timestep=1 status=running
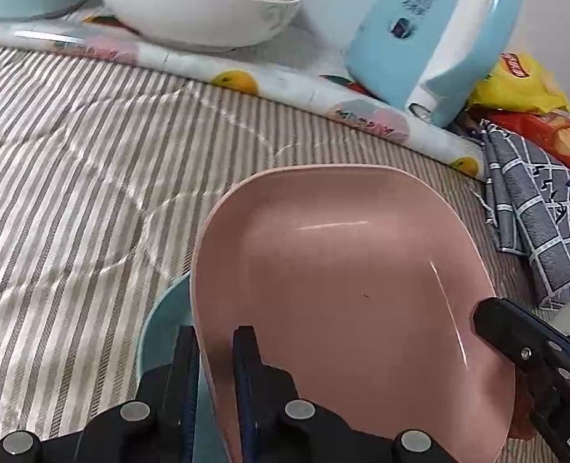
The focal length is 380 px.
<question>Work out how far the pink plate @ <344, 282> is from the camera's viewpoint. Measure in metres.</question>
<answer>0.168</answer>
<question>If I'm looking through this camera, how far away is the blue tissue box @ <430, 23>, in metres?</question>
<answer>0.304</answer>
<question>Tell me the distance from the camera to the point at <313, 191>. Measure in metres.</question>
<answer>0.171</answer>
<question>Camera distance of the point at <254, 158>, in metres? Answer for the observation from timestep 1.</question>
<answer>0.268</answer>
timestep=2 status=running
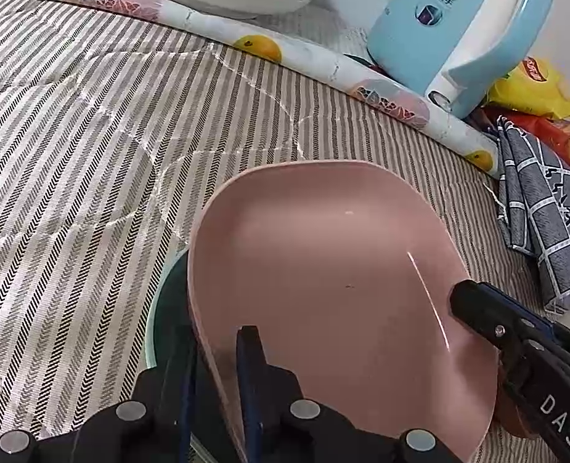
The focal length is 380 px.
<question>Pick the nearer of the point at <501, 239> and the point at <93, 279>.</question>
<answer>point at <93, 279></answer>
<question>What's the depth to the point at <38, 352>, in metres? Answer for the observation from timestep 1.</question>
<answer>0.145</answer>
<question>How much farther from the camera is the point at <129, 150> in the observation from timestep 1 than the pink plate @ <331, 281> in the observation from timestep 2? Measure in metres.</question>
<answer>0.070</answer>
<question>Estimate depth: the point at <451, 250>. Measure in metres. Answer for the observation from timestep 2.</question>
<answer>0.177</answer>
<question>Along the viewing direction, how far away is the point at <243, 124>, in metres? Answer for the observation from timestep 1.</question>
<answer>0.286</answer>
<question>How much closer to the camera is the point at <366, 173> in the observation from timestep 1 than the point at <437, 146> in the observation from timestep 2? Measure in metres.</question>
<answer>0.175</answer>
